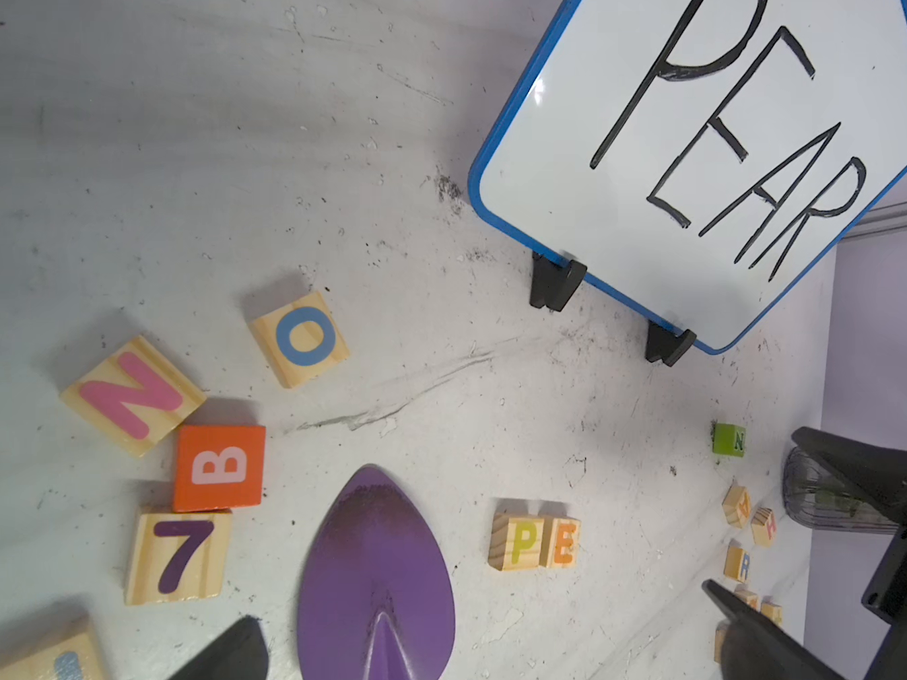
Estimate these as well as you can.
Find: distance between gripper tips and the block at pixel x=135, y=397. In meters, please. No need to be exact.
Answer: 0.15 m
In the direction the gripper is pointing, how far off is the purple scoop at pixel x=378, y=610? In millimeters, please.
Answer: 78 mm
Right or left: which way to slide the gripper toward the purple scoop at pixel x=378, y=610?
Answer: left
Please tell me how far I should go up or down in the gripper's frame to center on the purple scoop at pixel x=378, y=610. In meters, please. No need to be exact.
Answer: down 0.09 m
